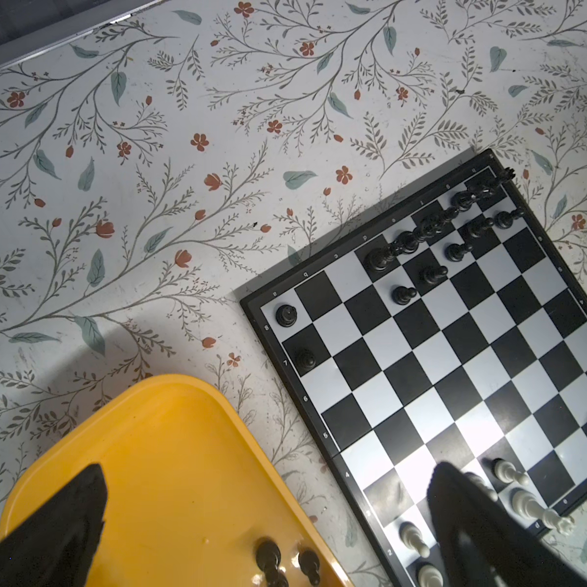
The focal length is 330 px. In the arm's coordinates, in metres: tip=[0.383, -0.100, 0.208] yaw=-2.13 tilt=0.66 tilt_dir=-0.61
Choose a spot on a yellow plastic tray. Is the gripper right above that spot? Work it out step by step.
Yellow plastic tray: pixel (179, 457)
Spot straight below the gripper: (254, 401)
Gap right in the picture: about -0.062 m
Gap up in the picture: about -0.040 m
Picture right, in the arm's axes = (cos(yaw), sin(yaw)) = (cos(-2.13), sin(-2.13)) = (-0.531, -0.848)
Picture up, in the arm's axes = (-sin(yaw), cos(yaw)) = (0.848, -0.531)
Move = gap right * picture right + gap up * picture up = -0.062 * (-0.531, -0.848) + (-0.040) * (0.848, -0.531) = (-0.001, 0.074) m
Target = tip + move = (0.383, -0.100) + (-0.001, 0.074) = (0.382, -0.026) m
Distance to move = sqrt((-0.001)^2 + 0.074^2) = 0.074 m
Lined up (within 0.02 m)? 0.074 >= 0.02, so no
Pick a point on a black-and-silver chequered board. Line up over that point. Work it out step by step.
Black-and-silver chequered board: pixel (457, 355)
Spot straight below the gripper: (254, 401)
Gap right in the picture: about 0.176 m
Gap up in the picture: about 0.036 m
Picture right, in the arm's axes = (cos(yaw), sin(yaw)) = (cos(-2.13), sin(-2.13)) = (-0.531, -0.848)
Picture up, in the arm's axes = (-sin(yaw), cos(yaw)) = (0.848, -0.531)
Move = gap right * picture right + gap up * picture up = 0.176 * (-0.531, -0.848) + 0.036 * (0.848, -0.531) = (-0.063, -0.168) m
Target = tip + move = (0.383, -0.100) + (-0.063, -0.168) = (0.320, -0.268) m
Distance to move = sqrt((-0.063)^2 + (-0.168)^2) = 0.179 m
Lined up before moving (within 0.02 m)? 0.179 >= 0.02, so no
